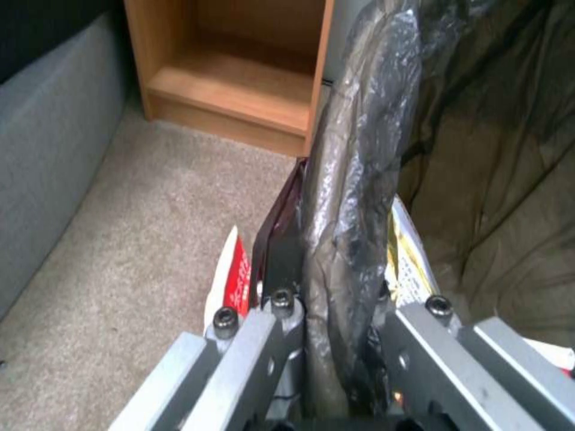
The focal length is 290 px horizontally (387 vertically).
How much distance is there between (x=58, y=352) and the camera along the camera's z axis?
1.311 feet

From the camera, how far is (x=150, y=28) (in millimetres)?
627

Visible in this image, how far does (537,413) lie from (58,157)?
0.61 metres

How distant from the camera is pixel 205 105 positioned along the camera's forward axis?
2.157ft

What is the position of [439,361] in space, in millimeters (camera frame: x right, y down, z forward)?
(39, 27, 72)

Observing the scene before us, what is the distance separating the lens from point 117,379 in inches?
15.40

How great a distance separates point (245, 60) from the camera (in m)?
0.78

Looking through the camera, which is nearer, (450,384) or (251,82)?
(450,384)

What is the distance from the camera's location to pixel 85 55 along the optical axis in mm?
523

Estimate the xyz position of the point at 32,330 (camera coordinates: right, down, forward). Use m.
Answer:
(-0.362, 0.121, 0.410)

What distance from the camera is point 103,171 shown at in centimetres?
58.8

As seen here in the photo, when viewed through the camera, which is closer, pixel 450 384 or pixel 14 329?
pixel 450 384

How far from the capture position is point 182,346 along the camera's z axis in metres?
0.08

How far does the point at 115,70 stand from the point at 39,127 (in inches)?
9.50

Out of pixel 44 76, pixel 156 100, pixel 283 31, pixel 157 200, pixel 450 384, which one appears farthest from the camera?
pixel 283 31

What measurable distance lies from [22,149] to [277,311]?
491 mm

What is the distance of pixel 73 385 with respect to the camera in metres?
0.38

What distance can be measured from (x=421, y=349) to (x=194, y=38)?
0.87 m

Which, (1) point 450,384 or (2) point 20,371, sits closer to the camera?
(1) point 450,384

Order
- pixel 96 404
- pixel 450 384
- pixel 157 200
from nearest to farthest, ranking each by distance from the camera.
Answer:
1. pixel 450 384
2. pixel 96 404
3. pixel 157 200

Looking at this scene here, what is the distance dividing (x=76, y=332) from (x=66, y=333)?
1.4cm

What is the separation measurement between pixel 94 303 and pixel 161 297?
0.323 feet

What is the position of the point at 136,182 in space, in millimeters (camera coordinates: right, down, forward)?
(-302, -54, 587)
